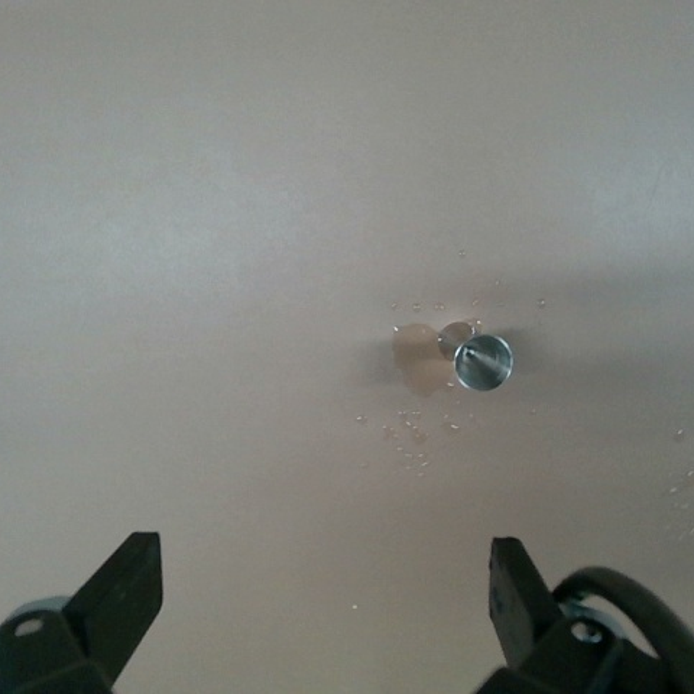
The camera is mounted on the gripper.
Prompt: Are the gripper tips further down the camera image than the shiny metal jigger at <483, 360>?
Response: Yes

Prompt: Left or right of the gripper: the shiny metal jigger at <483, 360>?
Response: Right

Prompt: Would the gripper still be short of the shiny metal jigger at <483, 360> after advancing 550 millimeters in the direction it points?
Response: No

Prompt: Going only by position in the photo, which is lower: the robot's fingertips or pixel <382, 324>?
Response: The robot's fingertips

